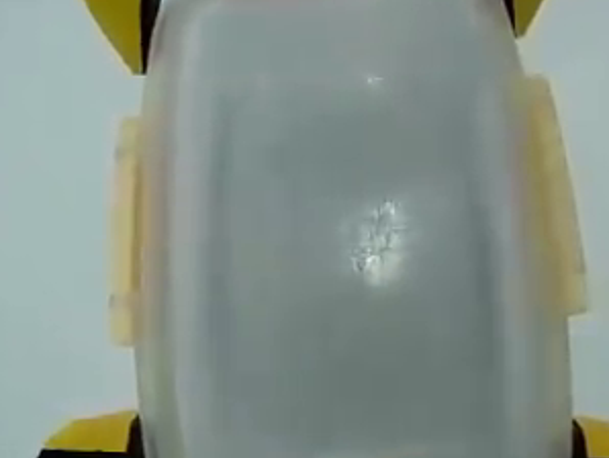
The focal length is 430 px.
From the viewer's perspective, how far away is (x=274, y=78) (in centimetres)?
11.5

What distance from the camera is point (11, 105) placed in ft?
0.73

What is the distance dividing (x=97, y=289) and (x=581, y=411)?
0.22 m

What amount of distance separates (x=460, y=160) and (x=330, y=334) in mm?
53

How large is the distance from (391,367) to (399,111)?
2.51 inches

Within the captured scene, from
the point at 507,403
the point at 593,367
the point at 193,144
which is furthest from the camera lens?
the point at 593,367

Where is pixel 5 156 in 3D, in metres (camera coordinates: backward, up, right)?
(-0.215, 0.042, -0.185)

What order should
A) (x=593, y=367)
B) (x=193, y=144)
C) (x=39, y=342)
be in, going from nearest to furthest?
1. (x=193, y=144)
2. (x=593, y=367)
3. (x=39, y=342)

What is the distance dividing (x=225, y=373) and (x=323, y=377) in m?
0.02

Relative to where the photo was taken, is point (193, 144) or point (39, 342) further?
point (39, 342)

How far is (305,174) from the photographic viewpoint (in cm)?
10.8

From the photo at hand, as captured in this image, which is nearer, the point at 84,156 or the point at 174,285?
the point at 174,285

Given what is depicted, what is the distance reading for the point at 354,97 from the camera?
0.11 metres

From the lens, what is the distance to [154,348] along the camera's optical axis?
10.3 centimetres

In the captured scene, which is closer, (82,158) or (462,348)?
(462,348)

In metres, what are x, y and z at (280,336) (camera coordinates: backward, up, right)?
(-0.099, -0.025, -0.006)

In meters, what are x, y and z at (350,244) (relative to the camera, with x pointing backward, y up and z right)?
(-0.102, -0.004, 0.011)

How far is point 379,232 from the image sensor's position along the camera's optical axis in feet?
0.33

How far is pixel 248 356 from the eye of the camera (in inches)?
3.89

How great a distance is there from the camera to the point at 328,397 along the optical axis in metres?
0.09

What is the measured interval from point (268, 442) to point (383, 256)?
0.171ft

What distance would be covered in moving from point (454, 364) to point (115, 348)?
0.15m

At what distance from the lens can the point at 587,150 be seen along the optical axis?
0.524ft
